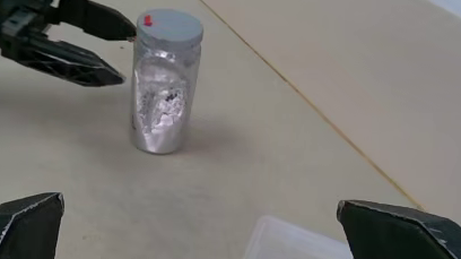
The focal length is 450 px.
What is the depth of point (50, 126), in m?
0.395
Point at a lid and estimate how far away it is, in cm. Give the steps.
Location: (179, 28)
Edges: (138, 19), (201, 36)
Size in the image = sqrt((201 - 138)^2 + (36 - 19)^2) = 65 px
Actual size ≈ 4.7 cm
Depth = focal length * actual size / size in the image = 450 * 4.7 / 65 = 32.5 cm
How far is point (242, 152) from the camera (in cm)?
40.2
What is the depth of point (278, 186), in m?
0.377
